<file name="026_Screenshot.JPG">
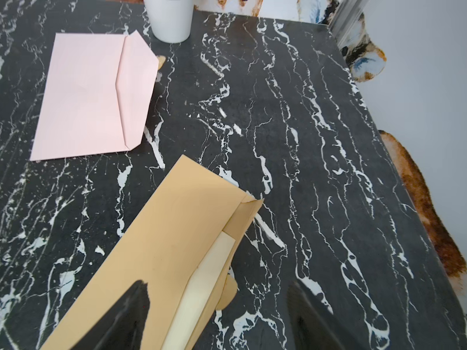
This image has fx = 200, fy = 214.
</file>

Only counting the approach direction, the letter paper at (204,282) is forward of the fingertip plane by 3 in.
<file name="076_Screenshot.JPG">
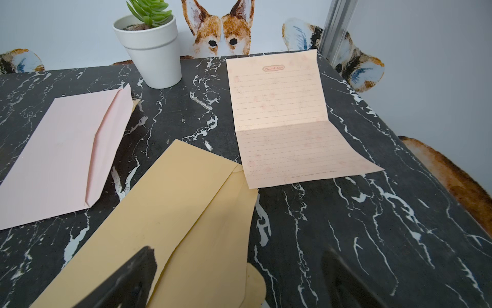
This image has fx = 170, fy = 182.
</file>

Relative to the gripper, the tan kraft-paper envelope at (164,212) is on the left.
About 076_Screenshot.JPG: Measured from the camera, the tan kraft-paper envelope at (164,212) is 7 in away.
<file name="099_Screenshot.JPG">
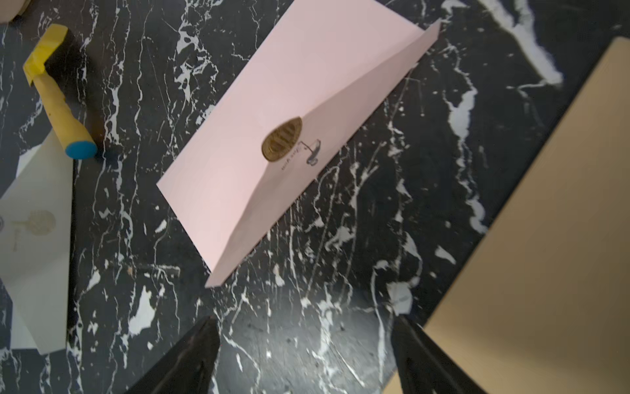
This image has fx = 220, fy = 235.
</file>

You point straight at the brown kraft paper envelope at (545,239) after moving 5 in right and 1 in up.
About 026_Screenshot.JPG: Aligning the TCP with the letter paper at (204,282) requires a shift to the left.
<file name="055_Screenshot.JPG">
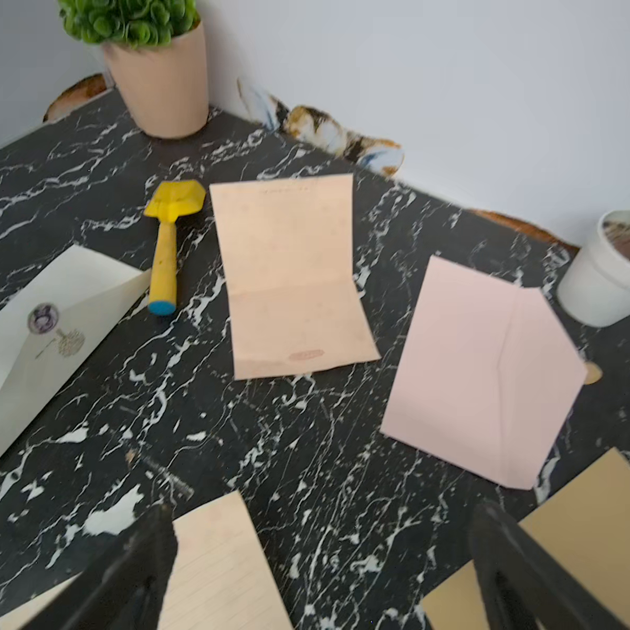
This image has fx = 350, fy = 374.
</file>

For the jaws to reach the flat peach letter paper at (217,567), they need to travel 3 in left, 5 in down and 3 in forward.
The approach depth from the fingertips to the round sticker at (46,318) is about 7 in.
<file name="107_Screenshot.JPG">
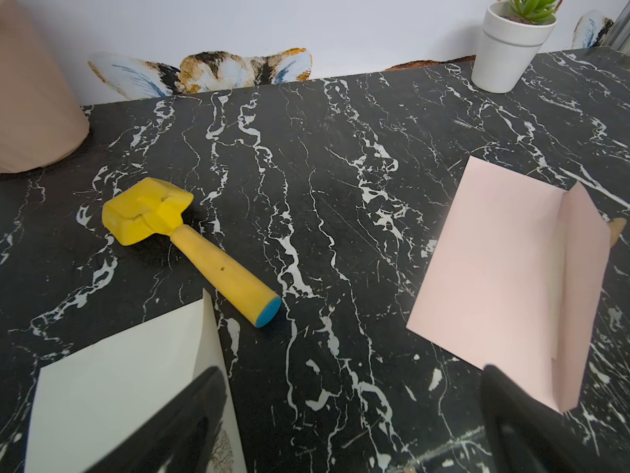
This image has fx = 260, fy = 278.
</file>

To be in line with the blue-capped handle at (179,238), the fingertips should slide 5 in left.
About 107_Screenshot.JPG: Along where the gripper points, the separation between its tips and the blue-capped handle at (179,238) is 5 in.
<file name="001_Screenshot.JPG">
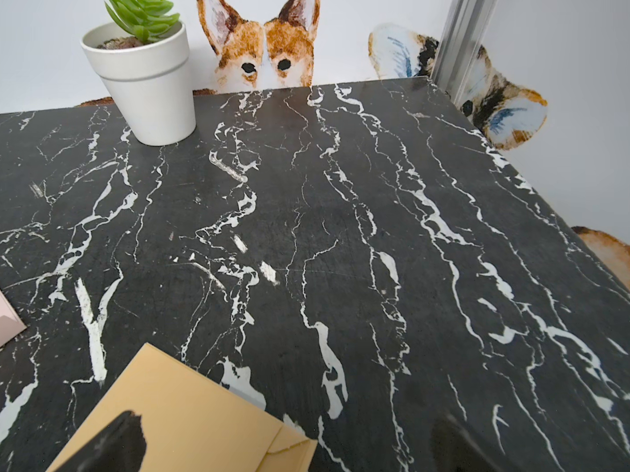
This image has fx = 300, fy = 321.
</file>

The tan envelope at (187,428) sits 3 in from the gripper's fingertips.
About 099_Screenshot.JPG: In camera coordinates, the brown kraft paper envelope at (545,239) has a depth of 5 in.
